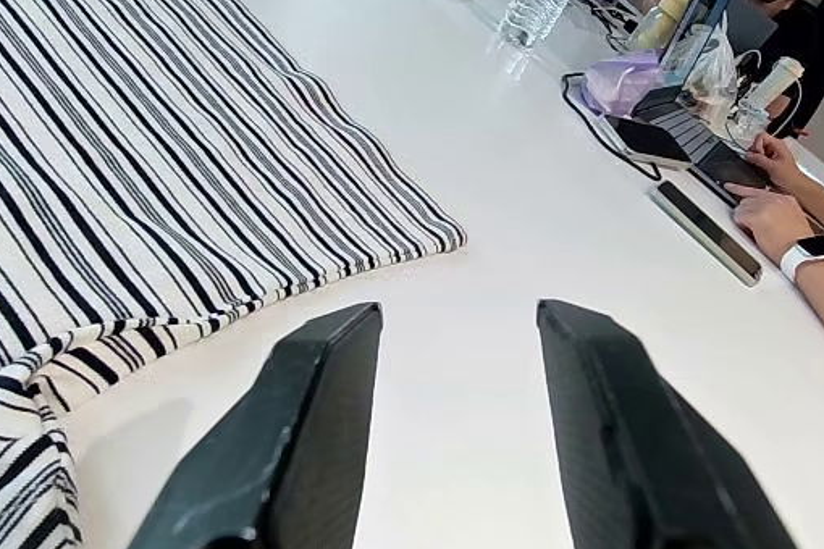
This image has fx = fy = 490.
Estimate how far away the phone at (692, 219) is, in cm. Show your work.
True size ≈ 14.5 cm
Edges: (656, 186), (759, 279)
Size in the image = √((759 − 656)² + (279 − 186)²) = 139 px
Distance = focal length × true size ÷ size in the image = 490 × 14.5 ÷ 139 = 51.1 cm
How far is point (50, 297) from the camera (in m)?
0.168
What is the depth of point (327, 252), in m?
0.249
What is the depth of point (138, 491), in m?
0.149
